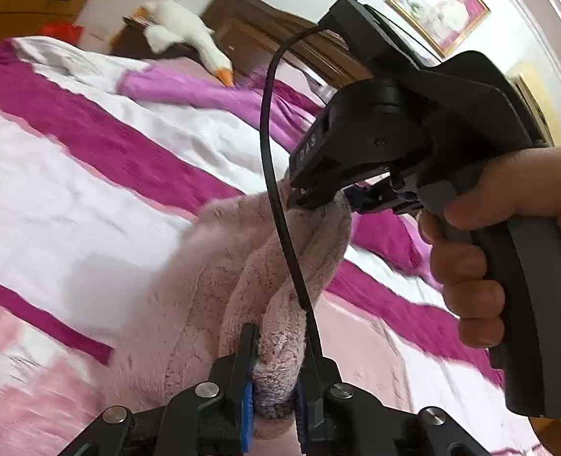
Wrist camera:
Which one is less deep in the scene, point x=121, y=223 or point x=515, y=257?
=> point x=515, y=257
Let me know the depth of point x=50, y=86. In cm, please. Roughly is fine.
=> 34 cm
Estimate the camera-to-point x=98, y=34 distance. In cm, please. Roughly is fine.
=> 152 cm
